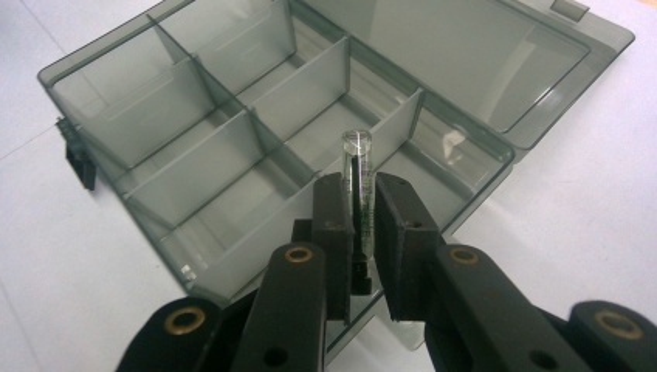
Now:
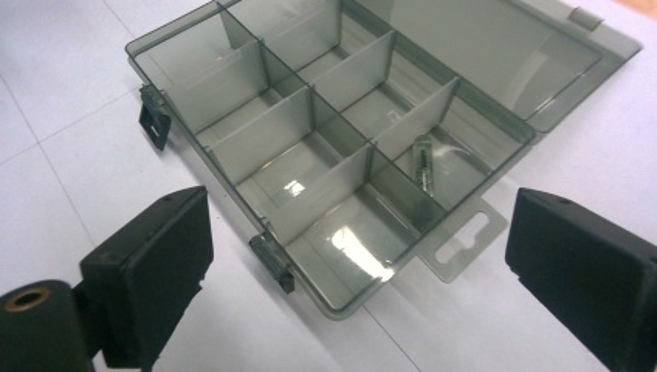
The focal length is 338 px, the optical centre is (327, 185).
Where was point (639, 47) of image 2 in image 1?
[631, 37]
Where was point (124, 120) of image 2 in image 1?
[53, 155]
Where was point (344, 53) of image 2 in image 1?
[301, 62]
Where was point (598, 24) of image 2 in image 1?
[585, 13]
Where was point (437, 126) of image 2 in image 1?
[407, 142]
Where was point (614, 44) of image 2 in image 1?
[604, 35]
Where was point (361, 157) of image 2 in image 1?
[309, 194]
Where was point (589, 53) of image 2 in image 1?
[576, 47]
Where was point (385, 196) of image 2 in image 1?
hidden
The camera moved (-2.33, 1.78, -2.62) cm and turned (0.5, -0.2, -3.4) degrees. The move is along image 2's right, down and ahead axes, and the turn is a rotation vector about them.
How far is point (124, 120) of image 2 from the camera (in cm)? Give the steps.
In image 1: (53, 155)
Lens distortion: small
Corrected for the turn = (53, 155) rotated by (-0.5, 0.2, 3.4) degrees = (57, 142)
Disparity in x = 57 - 124 = -67 px
Pixels from centre = 57 - 327 = -270 px
Depth = (focal length * move right - pixels from centre * move ahead) / disparity = (338 * (-2.33) - (-270) * (-2.62)) / (-67) = (-787.54 - 707.4) / (-67) = -1494.94 / (-67) = 22.3 cm
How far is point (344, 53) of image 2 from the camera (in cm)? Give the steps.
In image 1: (301, 62)
Lens distortion: small
Corrected for the turn = (301, 62) rotated by (-0.5, 0.2, 3.4) degrees = (309, 64)
Disparity in x = 309 - 344 = -35 px
Pixels from centre = 309 - 327 = -18 px
Depth = (focal length * move right - pixels from centre * move ahead) / disparity = (338 * (-2.33) - (-18) * (-2.62)) / (-35) = (-787.54 - 47.16) / (-35) = -834.7 / (-35) = 23.8 cm
